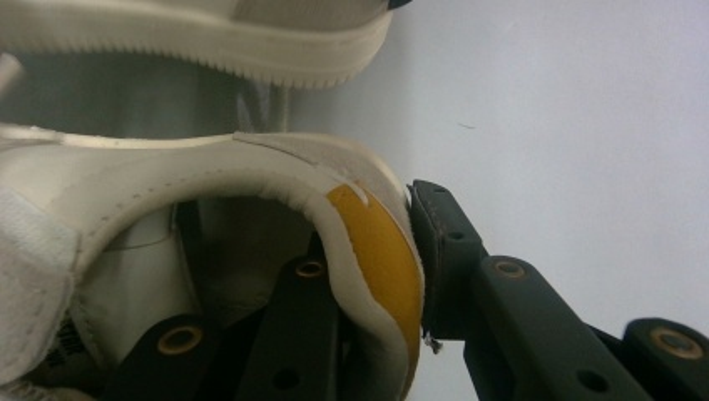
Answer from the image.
### The spot at pixel (x=418, y=164) nearer to the lens than the spot at pixel (x=474, y=316)?
No

### distance the spot at pixel (x=234, y=86) and the spot at pixel (x=624, y=62)
About 158 mm

### What distance is there between the spot at pixel (x=418, y=164) and the spot at pixel (x=348, y=343)?
About 91 mm

### From where this photo was taken, how far away is the spot at pixel (x=348, y=343)?
About 68 mm

### Which sits closer to the camera, the spot at pixel (x=234, y=86) or the spot at pixel (x=540, y=266), in this frame?
The spot at pixel (x=540, y=266)

### Estimate the distance that separates the spot at pixel (x=435, y=27) and the spot at pixel (x=540, y=266).
About 105 mm

